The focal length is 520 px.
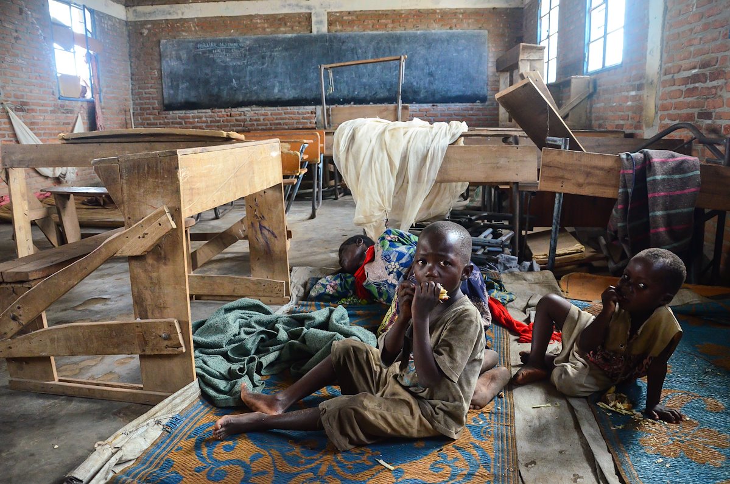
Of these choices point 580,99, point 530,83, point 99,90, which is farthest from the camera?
point 99,90

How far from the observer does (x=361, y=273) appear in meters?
3.14

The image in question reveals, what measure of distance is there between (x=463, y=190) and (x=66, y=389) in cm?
286

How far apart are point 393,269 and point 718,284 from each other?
2.12m

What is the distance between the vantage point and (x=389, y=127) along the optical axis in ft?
12.2

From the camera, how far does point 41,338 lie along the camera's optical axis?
2014 millimetres

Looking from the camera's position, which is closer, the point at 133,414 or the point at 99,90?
the point at 133,414

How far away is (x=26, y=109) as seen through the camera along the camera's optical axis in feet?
24.6

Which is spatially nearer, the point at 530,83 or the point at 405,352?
the point at 405,352

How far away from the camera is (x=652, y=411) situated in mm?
1792

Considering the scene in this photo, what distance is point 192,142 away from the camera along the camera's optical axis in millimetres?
2855

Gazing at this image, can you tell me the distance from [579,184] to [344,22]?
7929 millimetres

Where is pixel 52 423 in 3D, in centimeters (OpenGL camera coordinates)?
(-114, -66, -189)

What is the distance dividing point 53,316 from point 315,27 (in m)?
8.21

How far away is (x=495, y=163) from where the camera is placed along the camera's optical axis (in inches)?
143

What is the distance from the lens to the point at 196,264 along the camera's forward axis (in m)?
3.64

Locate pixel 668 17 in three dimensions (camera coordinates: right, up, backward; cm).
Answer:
(247, 183, -422)

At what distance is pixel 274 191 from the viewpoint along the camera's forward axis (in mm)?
3072

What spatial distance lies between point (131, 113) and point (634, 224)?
32.7ft

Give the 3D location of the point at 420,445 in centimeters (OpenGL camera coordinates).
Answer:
(18, -64, -165)

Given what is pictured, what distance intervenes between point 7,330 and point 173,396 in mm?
744

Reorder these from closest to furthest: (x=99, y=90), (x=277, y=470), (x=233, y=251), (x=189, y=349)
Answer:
(x=277, y=470) < (x=189, y=349) < (x=233, y=251) < (x=99, y=90)
